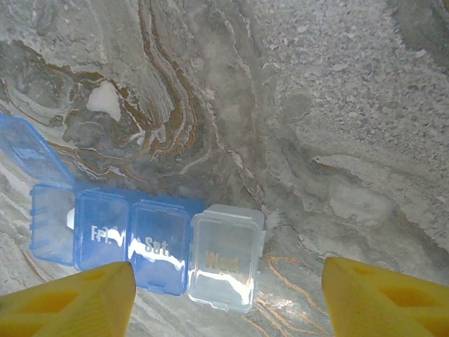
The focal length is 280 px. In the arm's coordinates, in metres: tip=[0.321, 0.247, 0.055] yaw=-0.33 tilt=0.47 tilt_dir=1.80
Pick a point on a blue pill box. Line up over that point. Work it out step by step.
Blue pill box: at (147, 246)
Where the gripper would land: (238, 255)
Offset right in the image ≈ -0.040 m
Offset up in the image ≈ 0.002 m
Image right, in the arm's axes = (cos(yaw), sin(yaw)) = (cos(-0.33), sin(-0.33)) = (0.946, -0.324)
Image up, in the arm's axes = (-sin(yaw), cos(yaw)) = (0.324, 0.946)
Move = offset right × image right + offset up × image up = -0.040 × (0.946, -0.324) + 0.002 × (0.324, 0.946) = (-0.037, 0.015) m
Target = tip + move = (0.321, 0.247) + (-0.037, 0.015) = (0.284, 0.262) m
Distance to move = √((-0.037)² + 0.015²) = 0.040 m
Lined up before moving (within 0.02 m)? 0.040 ≥ 0.02, so no
